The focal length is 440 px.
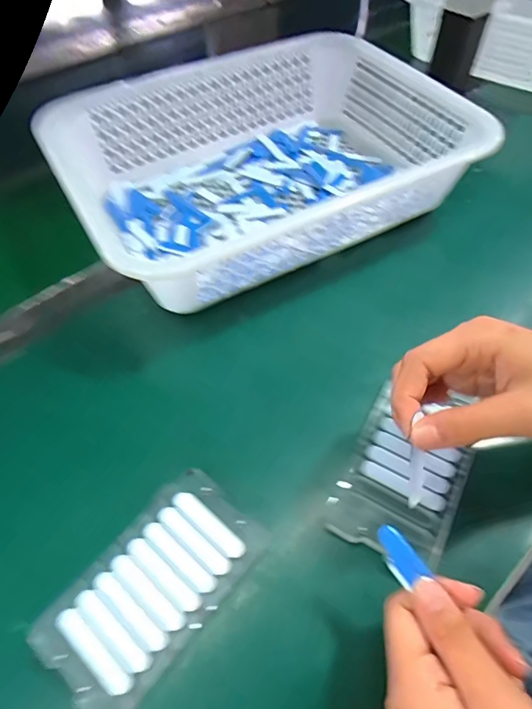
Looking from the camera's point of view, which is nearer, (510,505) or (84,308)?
(510,505)

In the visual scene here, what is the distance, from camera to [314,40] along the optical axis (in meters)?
0.496

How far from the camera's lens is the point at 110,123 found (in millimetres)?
443

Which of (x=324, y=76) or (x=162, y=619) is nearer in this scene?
(x=162, y=619)

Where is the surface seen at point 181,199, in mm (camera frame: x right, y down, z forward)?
(-88, -160, 457)

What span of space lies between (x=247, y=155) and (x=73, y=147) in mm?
181

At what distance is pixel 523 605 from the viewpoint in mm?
355

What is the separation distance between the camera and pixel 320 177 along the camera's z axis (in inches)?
18.52

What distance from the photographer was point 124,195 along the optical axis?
46.0 cm

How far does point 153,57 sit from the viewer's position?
837mm

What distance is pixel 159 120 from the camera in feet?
1.528

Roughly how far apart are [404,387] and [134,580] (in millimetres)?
184

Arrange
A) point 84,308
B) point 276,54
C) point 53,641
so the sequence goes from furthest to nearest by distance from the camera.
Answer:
point 276,54 > point 84,308 > point 53,641

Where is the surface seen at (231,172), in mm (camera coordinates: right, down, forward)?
(-38, -200, 485)

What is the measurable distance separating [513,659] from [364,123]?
0.514m

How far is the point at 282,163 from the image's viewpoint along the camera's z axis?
0.490 m

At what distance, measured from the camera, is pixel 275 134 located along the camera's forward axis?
516 millimetres

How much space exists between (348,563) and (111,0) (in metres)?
1.360

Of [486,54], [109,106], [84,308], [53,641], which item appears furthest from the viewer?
[486,54]

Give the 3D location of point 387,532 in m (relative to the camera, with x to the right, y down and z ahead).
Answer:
(0.061, 0.089, 0.223)

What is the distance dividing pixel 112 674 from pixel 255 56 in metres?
0.548

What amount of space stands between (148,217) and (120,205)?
3.8cm

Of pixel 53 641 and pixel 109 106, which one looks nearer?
pixel 53 641
